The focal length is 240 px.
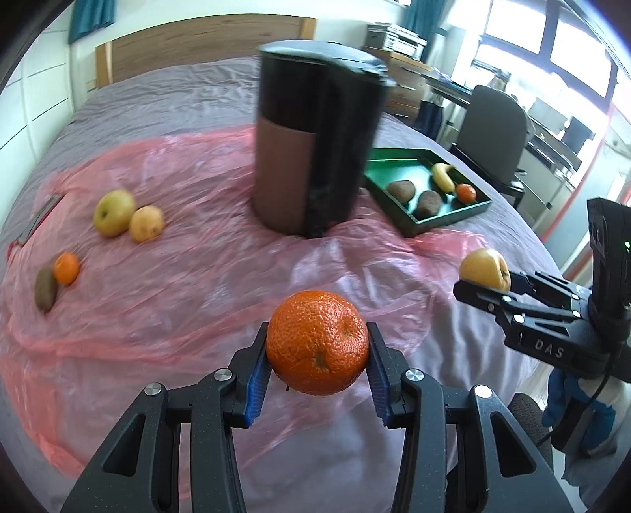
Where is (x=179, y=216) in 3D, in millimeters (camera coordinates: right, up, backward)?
(-188, 69, -291)

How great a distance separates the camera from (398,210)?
325 millimetres

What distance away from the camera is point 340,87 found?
139 mm

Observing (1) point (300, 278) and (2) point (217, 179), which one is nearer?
(1) point (300, 278)

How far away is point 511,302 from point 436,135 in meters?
1.988

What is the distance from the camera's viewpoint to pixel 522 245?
1.188 ft

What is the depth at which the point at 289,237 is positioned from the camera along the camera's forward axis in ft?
0.990

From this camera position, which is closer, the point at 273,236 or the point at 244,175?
the point at 273,236

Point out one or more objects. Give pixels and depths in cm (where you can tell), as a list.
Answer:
- yellow fruit (147,223): 25.5 cm
- chair (491,134): 83.0 cm
- tray (440,221): 33.8 cm
- kiwi (45,294)
- green apple (113,212): 24.5 cm
- pear (485,270): 15.3 cm

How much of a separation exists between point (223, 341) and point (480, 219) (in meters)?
0.482

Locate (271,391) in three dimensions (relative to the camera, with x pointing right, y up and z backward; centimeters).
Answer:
(-3.7, -10.4, -18.1)

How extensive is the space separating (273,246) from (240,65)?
1277 mm

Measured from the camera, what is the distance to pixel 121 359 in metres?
0.167

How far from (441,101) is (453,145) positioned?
2.195 feet

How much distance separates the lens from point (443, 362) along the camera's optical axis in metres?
0.220

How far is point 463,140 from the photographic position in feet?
3.328

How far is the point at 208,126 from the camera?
19.20 inches
